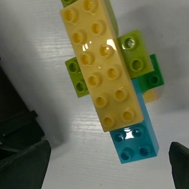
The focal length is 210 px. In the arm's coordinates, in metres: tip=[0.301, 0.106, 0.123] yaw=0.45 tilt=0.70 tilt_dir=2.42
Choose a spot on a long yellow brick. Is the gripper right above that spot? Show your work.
Long yellow brick: at (99, 69)
Going straight down, the gripper lands at: (118, 136)
Gap right in the picture ≈ -0.013 m
Gap up in the picture ≈ 0.052 m
Picture right, in the arm's axes = (cos(yaw), sin(yaw)) = (cos(0.45), sin(0.45)) = (0.900, 0.435)
Picture up, in the arm's axes = (-sin(yaw), cos(yaw)) = (-0.435, 0.900)
Move = gap right × picture right + gap up × picture up = -0.013 × (0.900, 0.435) + 0.052 × (-0.435, 0.900) = (-0.034, 0.041) m
New position = tip + move = (0.301, 0.106) + (-0.034, 0.041) = (0.267, 0.147) m
Length of the move = √((-0.034)² + 0.041²) = 0.053 m
Lined up (within 0.02 m)? 0.053 ≥ 0.02, so no
